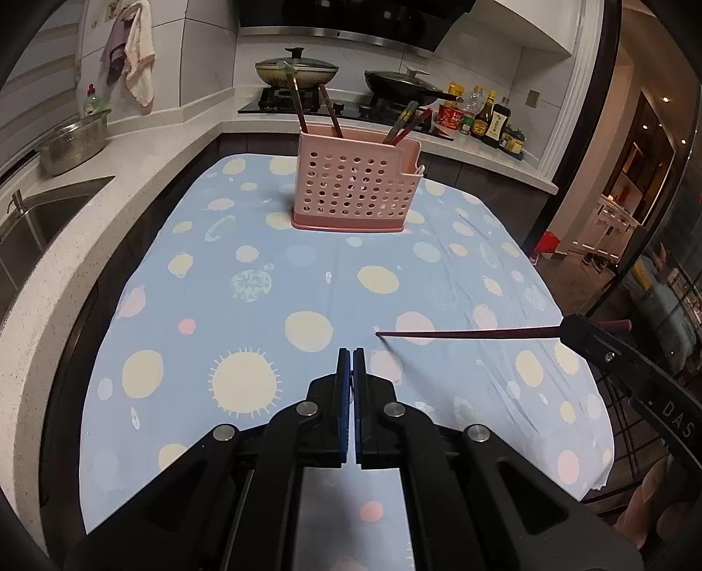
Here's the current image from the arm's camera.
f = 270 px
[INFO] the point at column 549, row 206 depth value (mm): 958
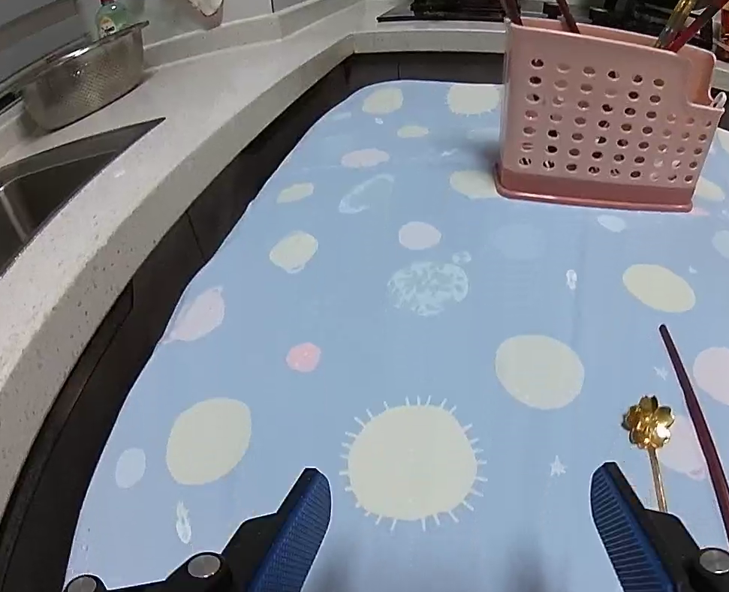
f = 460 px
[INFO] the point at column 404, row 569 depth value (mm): 167
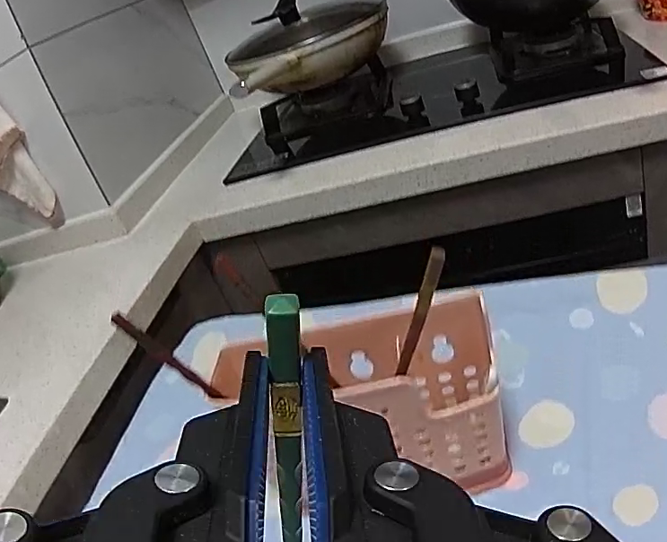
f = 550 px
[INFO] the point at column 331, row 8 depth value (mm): 921
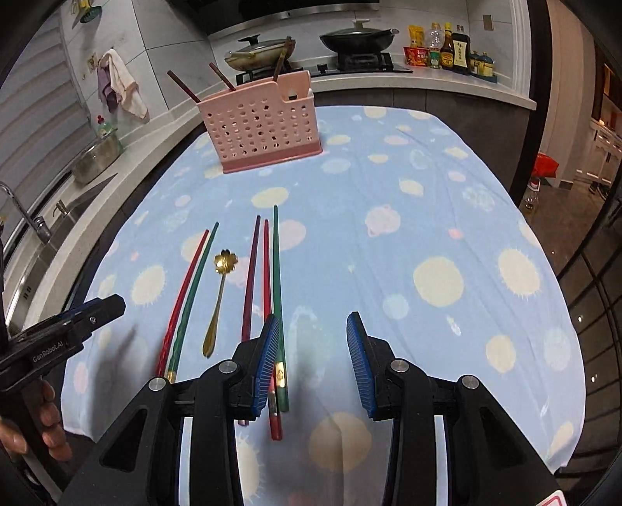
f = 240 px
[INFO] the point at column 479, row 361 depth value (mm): 149
